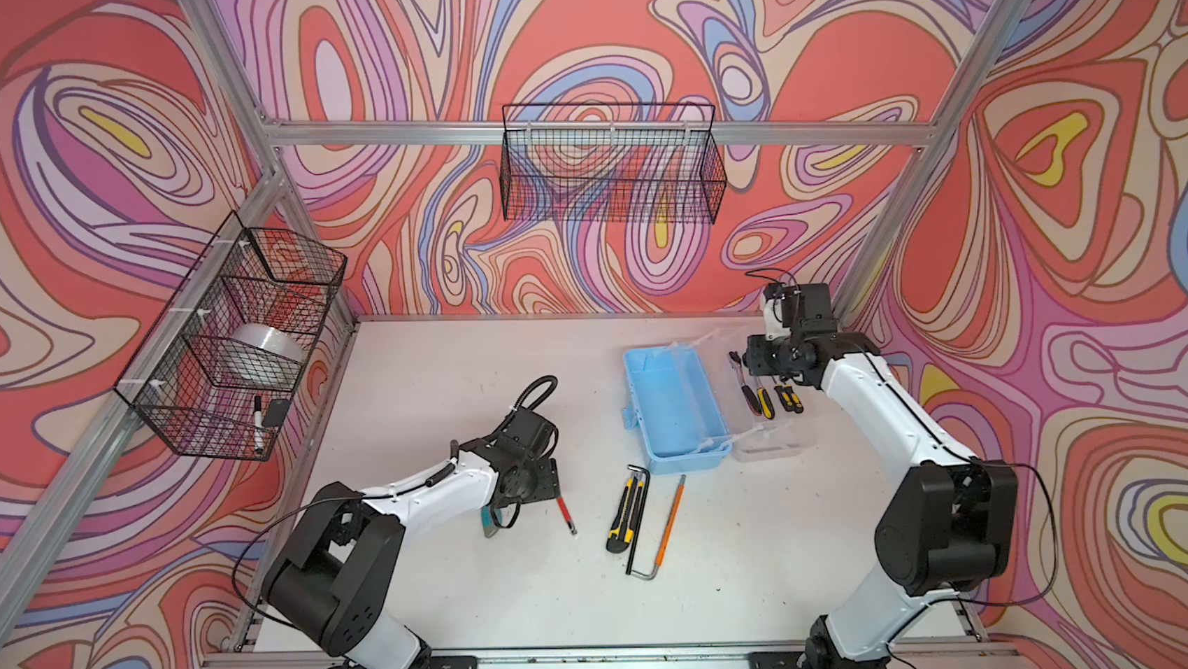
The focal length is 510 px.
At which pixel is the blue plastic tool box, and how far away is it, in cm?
(677, 425), 104.1 cm
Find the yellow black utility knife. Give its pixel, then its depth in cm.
(622, 531), 88.8 cm
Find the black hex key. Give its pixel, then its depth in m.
(645, 490), 0.948 m
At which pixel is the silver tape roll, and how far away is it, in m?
(254, 339), 0.749 m
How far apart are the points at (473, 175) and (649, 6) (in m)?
0.42
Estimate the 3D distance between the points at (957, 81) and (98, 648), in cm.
147.3
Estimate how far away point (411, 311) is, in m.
1.26
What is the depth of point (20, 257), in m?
0.52
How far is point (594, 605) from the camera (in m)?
0.82
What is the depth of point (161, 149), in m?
0.71
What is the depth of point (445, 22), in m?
0.82
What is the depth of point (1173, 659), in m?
0.57
